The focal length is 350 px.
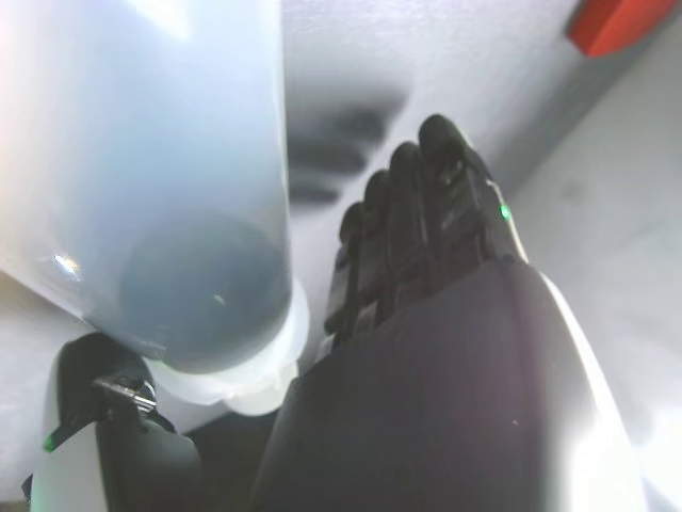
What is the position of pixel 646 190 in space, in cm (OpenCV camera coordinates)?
(22.5, -6.6, 27.8)

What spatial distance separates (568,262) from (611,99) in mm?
146

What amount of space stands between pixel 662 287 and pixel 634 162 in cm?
10.5

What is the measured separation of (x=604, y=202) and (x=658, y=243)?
2.08 inches

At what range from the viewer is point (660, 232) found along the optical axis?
278mm

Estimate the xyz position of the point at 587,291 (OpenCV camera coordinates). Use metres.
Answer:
(0.214, 0.019, 0.337)

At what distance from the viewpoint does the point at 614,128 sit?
28.1cm

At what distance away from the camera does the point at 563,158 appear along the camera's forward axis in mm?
317

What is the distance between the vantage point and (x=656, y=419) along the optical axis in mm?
315

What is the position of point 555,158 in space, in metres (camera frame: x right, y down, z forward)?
(0.175, -0.105, 0.321)

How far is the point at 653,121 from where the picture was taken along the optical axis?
10.35 inches

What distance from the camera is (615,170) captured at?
29.0 cm

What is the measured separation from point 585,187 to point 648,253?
0.075m

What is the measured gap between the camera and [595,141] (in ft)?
0.964

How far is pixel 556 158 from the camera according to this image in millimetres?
321

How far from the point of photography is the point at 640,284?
29.8cm
